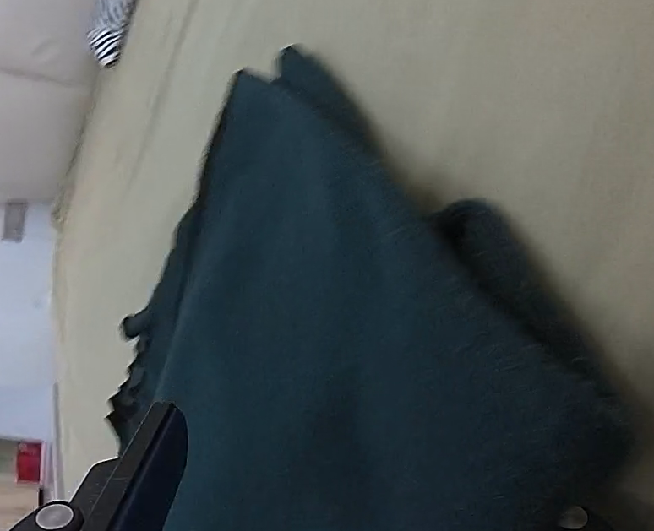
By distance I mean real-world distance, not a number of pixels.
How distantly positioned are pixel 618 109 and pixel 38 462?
10.397 ft

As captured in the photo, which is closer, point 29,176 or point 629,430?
point 629,430

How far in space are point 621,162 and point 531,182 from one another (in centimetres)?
2.9

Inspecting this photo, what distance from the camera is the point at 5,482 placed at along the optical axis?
242.1 cm

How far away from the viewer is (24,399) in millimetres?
2163

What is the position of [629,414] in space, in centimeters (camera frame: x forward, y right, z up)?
(10.0, 6.9, -3.3)

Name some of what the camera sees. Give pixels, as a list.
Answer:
- sweater (357, 378)

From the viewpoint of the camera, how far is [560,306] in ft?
0.403

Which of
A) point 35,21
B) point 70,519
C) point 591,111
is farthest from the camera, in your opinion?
point 35,21

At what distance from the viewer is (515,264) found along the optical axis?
13.3 centimetres

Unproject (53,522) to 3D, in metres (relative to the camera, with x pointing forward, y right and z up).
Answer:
(0.077, -0.050, -0.046)

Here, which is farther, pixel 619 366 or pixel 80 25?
pixel 80 25

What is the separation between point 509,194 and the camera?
143 millimetres

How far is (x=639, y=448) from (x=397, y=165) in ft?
0.417

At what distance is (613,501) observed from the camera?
0.098m

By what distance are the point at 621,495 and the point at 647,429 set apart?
0.016 m

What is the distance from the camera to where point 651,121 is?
106 millimetres

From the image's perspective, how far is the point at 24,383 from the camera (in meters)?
2.167
